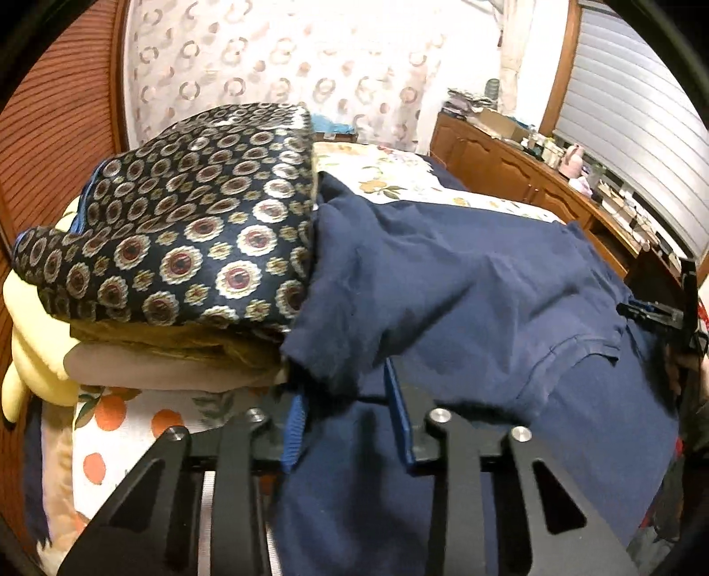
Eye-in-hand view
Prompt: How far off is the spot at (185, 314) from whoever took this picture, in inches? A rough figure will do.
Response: The depth is 3 inches.

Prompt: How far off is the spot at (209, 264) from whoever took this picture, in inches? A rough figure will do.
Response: The depth is 4 inches.

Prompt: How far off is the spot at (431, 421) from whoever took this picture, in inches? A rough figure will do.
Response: The depth is 3 inches.

